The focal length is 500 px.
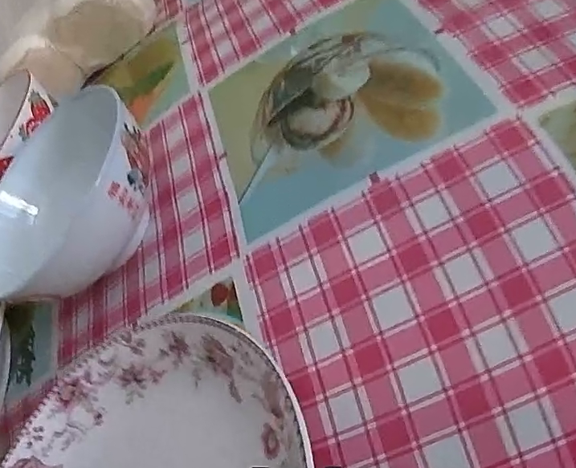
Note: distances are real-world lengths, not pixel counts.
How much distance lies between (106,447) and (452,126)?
187 millimetres

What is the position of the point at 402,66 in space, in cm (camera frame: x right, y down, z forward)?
(4.9, -7.6, 20.5)

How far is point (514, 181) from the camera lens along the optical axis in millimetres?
155

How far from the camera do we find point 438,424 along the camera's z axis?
13.0 cm

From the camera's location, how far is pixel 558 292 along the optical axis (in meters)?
0.131

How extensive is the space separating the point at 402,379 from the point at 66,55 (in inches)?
13.53

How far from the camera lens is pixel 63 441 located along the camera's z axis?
18.7cm

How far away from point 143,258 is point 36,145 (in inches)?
3.90

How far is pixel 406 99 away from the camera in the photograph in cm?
19.5

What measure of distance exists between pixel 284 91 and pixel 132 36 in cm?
18.5

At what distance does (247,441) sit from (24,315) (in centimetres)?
20.5

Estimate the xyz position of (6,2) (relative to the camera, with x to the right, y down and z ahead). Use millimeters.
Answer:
(-319, -295, 466)

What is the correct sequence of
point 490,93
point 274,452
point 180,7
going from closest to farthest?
point 274,452 → point 490,93 → point 180,7

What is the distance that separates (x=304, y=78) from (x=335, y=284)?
114mm

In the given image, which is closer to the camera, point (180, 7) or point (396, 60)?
point (396, 60)

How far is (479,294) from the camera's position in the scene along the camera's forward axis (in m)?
0.143

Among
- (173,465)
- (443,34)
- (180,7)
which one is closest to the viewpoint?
(173,465)

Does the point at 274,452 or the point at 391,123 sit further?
the point at 391,123

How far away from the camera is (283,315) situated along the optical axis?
0.175 m

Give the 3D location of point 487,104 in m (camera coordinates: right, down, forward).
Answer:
(0.074, -0.053, 0.175)

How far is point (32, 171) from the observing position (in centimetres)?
25.4

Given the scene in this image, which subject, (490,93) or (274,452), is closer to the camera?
(274,452)

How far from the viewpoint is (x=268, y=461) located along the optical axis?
5.15 inches
